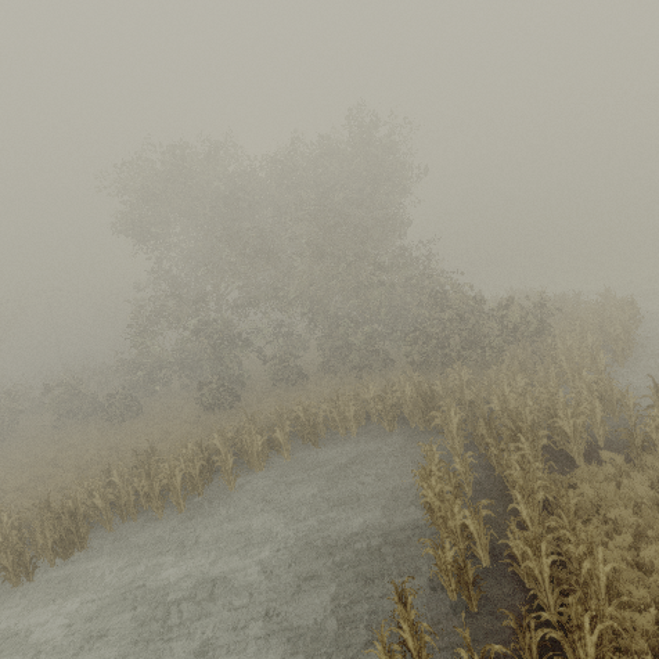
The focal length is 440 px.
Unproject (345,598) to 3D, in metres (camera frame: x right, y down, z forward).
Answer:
(0.29, 5.79, 10.34)

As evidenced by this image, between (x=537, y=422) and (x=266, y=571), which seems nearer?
(x=266, y=571)

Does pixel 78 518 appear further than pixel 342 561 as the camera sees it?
Yes

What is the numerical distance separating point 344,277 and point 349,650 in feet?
60.8

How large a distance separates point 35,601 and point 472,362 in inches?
740

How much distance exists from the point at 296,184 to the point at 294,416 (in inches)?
623

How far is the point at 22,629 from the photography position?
37.8 feet

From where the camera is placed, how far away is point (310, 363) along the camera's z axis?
34.0 meters

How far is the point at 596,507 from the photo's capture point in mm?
11435

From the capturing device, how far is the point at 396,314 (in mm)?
28311

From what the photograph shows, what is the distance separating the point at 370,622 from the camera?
9582 mm

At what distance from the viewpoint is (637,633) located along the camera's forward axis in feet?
26.0

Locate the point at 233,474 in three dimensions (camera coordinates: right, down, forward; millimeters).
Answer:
(-3853, 5585, 17867)

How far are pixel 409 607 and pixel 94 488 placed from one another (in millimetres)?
12853

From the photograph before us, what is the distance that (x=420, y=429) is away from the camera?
1807 centimetres

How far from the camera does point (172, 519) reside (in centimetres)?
1536

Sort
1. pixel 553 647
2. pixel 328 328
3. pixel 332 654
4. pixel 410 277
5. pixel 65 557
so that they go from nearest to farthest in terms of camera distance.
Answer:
pixel 553 647
pixel 332 654
pixel 65 557
pixel 410 277
pixel 328 328

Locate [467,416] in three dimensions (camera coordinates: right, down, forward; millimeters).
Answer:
(5035, 3087, 17243)

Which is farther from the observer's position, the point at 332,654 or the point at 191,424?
the point at 191,424

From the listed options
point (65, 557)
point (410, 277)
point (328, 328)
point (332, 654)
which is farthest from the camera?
point (328, 328)

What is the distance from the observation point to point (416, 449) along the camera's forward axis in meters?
16.7
